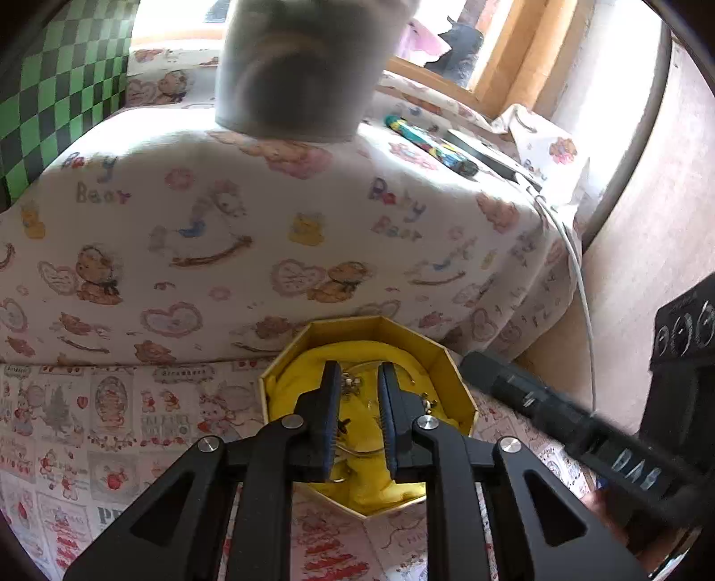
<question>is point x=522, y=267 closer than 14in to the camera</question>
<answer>yes</answer>
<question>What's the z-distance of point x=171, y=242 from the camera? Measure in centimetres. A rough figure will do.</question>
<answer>Estimated at 9cm.</answer>
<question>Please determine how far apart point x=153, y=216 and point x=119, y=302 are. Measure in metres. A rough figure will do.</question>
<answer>Around 0.06m, point to point.</answer>
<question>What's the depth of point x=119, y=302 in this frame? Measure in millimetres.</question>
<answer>Somewhere near 99mm.</answer>
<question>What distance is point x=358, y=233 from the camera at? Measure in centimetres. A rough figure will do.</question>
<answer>I'd say 12cm.</answer>
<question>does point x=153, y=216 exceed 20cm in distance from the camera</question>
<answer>no</answer>
